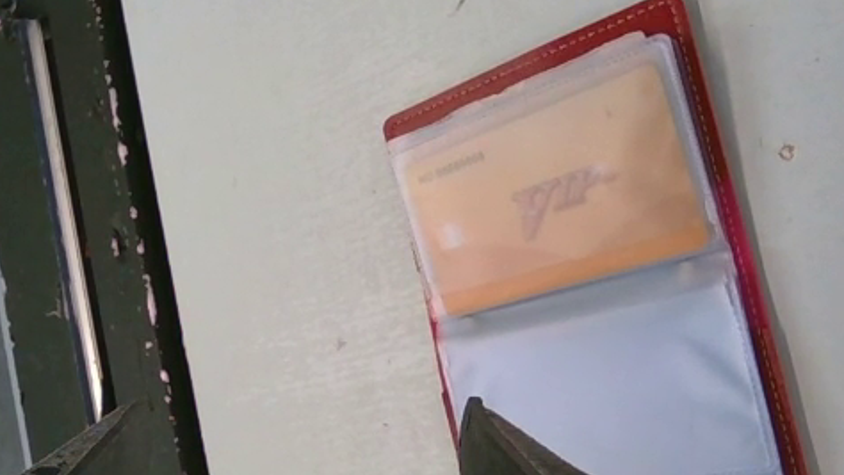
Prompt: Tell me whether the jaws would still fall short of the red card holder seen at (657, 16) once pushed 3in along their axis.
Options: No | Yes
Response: Yes

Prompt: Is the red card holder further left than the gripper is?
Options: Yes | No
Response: No

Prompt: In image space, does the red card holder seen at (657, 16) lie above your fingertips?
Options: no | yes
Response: yes

